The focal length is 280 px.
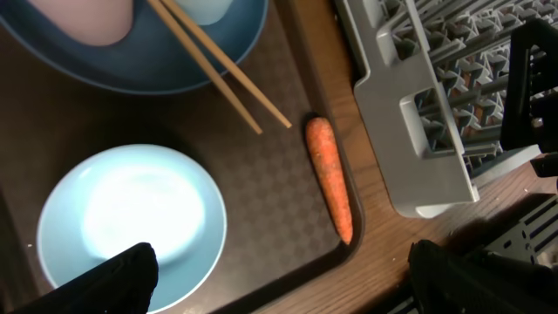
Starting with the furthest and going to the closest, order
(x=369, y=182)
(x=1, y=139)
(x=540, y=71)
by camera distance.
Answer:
1. (x=369, y=182)
2. (x=1, y=139)
3. (x=540, y=71)

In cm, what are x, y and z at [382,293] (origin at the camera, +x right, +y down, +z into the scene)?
(11.4, 15.4, 31.8)

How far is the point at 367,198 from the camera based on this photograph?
324 mm

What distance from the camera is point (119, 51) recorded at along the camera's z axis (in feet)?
0.799

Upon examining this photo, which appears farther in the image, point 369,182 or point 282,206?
point 369,182

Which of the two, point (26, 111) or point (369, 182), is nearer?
point (26, 111)

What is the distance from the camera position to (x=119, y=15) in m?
0.207

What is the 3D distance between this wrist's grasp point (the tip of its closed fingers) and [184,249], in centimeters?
17.6

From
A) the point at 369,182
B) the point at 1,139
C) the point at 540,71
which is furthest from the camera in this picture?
the point at 369,182

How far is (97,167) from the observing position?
0.204 m

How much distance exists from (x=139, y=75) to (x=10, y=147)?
10.9cm

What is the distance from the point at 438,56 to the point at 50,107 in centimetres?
40.3

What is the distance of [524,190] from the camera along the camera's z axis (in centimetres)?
42.0

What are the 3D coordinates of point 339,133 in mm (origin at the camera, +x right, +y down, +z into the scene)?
(66, -28, 319)

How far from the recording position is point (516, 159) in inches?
14.58

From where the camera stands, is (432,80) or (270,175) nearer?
(432,80)

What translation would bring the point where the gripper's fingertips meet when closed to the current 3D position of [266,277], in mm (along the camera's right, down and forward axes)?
(-13, 82, 176)

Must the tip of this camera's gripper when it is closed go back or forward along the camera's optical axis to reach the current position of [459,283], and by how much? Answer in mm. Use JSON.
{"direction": "back", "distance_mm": 24}

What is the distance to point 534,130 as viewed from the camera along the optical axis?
180 millimetres

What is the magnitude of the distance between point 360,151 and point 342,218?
8.5 centimetres

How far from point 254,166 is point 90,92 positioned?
15.4cm

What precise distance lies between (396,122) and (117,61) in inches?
10.52

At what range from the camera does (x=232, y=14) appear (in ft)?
0.868

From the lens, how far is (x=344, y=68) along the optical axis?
329 mm

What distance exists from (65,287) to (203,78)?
0.198 m

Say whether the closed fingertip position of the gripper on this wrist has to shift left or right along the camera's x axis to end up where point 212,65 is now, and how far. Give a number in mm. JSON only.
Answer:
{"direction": "left", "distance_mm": 52}

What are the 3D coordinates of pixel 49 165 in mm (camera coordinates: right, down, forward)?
(-182, 6, 220)
